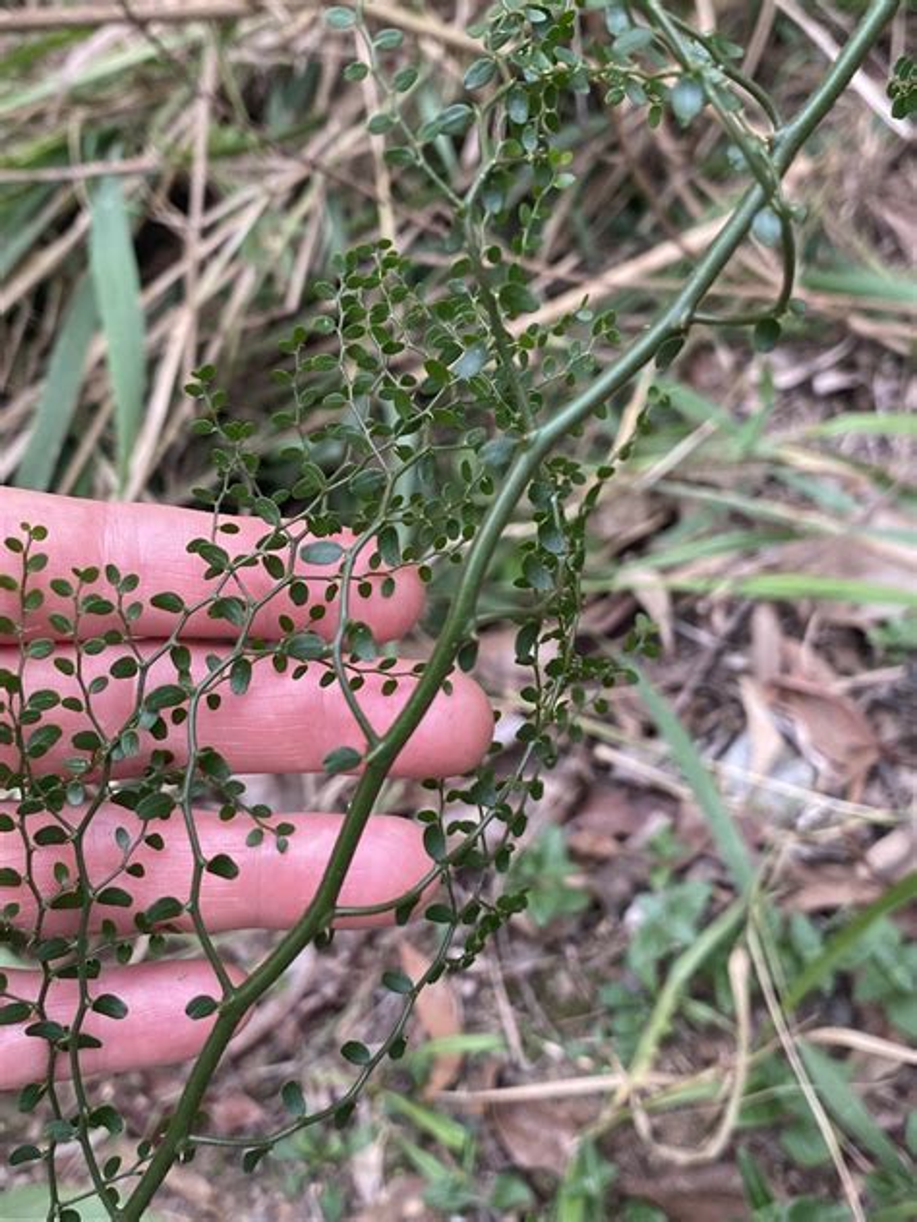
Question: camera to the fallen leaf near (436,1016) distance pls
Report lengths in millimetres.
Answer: About 400 mm.

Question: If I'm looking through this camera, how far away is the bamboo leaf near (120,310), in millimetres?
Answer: About 448 mm.

